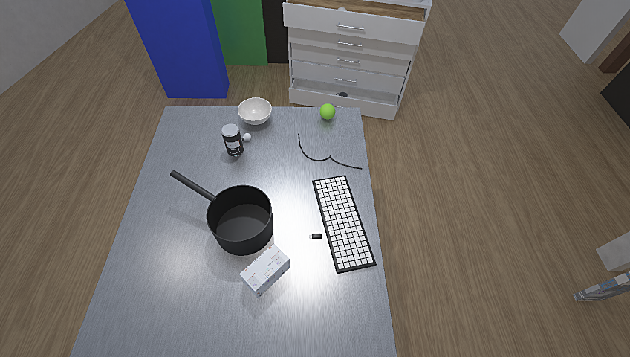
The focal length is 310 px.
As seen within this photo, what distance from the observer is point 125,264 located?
97.6cm

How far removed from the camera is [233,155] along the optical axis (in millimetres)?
1230

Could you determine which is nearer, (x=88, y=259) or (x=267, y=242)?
(x=267, y=242)

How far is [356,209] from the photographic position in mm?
1098

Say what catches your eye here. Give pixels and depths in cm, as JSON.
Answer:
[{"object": "pot", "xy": [237, 216], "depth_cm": 108.0}, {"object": "bowl", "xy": [255, 111], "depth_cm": 138.3}, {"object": "box", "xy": [265, 270], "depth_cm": 90.2}, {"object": "can", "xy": [232, 140], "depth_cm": 116.0}]

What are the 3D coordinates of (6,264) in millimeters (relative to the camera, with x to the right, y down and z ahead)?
(-1666, 463, 1689)

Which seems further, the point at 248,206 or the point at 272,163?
the point at 272,163

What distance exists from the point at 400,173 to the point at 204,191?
1.46 metres

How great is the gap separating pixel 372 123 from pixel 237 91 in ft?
3.71

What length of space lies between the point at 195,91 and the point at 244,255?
185.5cm

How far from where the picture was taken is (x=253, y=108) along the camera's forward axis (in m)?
1.38

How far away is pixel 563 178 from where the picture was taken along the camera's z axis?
6.998ft

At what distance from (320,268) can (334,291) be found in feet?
0.27

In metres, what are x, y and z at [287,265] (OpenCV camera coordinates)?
(-0.083, 0.266, 0.954)

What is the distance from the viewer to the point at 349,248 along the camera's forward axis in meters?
1.01

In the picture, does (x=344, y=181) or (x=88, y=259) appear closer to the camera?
(x=344, y=181)

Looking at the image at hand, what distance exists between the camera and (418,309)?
1.61 m

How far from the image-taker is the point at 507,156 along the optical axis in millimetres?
2236
